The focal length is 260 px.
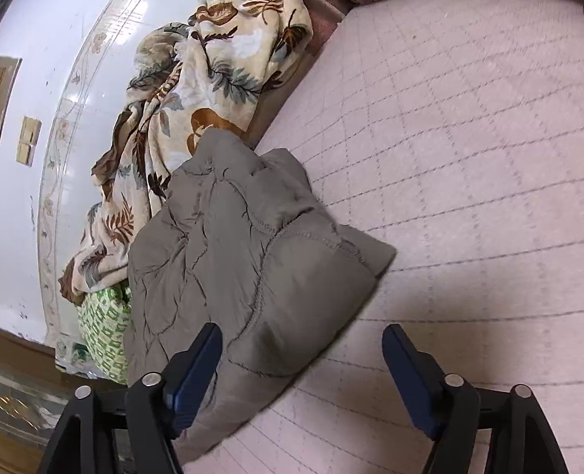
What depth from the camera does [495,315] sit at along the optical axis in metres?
0.099

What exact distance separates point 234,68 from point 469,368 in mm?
505

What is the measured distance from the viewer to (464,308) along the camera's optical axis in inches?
4.55

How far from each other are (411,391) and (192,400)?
71 mm

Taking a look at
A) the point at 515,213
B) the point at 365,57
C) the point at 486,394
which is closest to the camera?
the point at 486,394

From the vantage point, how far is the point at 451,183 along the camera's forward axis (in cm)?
14.3

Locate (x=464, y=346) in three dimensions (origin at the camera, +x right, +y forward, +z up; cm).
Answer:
(9.2, 10.8, -5.7)

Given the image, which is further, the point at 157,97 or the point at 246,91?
the point at 157,97

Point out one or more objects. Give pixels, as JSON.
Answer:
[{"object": "jacket", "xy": [264, 261]}, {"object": "white wall", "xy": [18, 202]}]

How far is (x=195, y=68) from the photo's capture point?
40.2 centimetres

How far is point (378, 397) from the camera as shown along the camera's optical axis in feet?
0.456

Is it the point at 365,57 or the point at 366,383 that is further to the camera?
the point at 365,57

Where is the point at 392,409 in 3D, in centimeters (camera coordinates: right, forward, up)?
(6.2, 12.8, -10.7)

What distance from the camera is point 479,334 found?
103 millimetres

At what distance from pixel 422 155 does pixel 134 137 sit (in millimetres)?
600

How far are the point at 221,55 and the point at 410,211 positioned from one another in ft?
1.472

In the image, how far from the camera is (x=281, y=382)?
0.178m

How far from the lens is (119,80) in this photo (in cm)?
55.1
